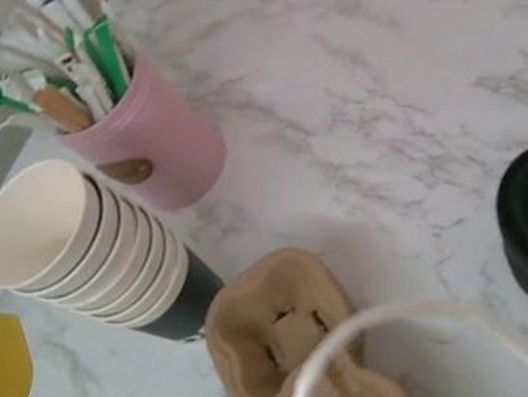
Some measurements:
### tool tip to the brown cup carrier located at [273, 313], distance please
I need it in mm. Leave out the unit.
414

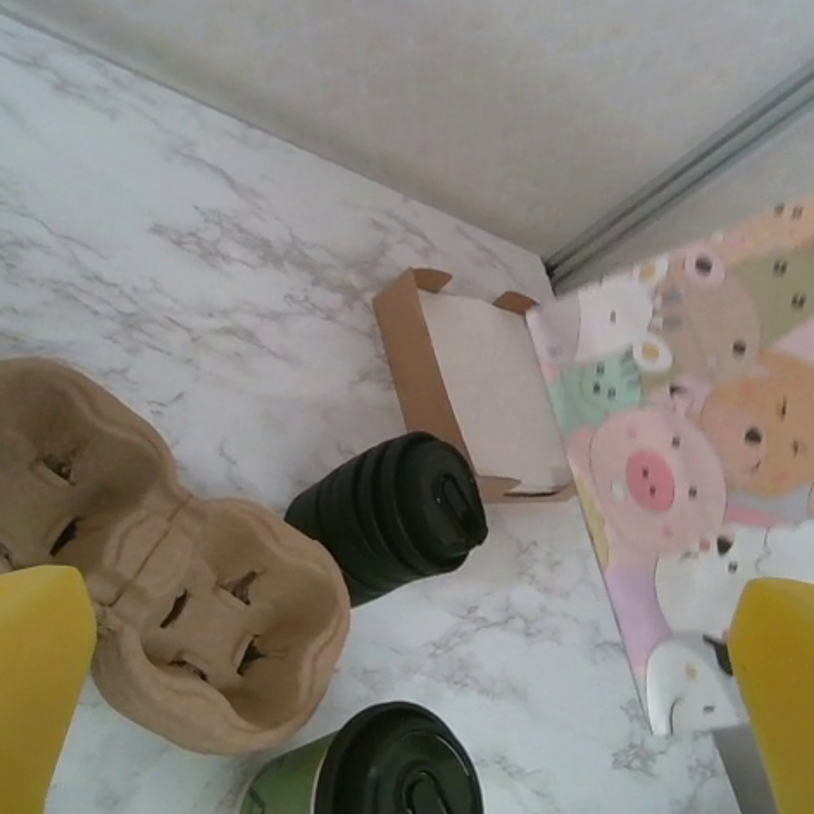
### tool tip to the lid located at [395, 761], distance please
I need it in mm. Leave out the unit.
234

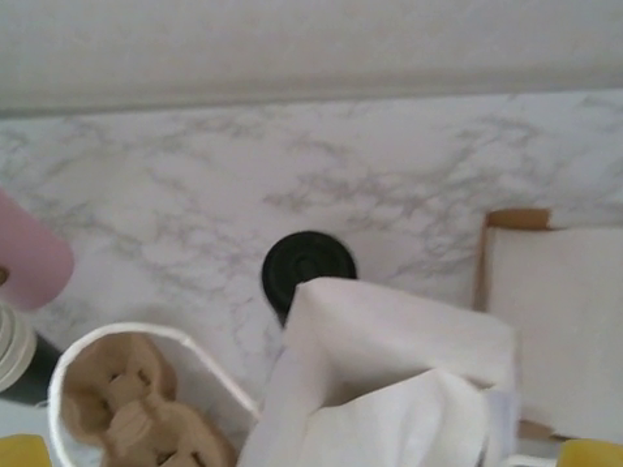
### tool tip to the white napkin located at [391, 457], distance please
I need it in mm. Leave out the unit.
233

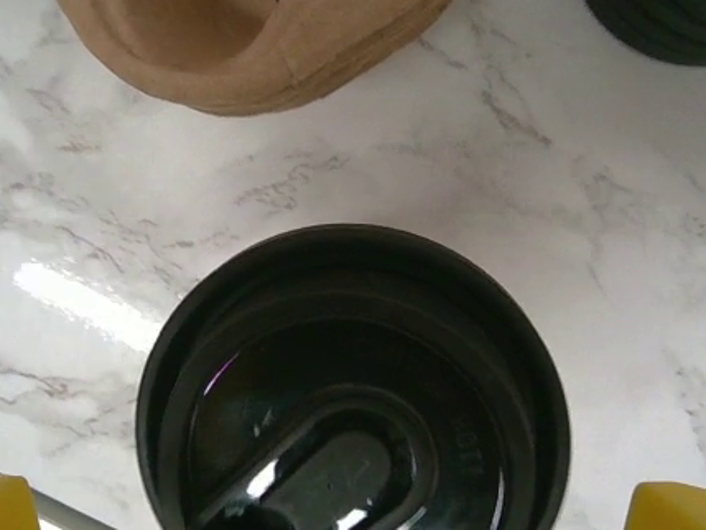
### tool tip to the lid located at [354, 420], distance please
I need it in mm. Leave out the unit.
26

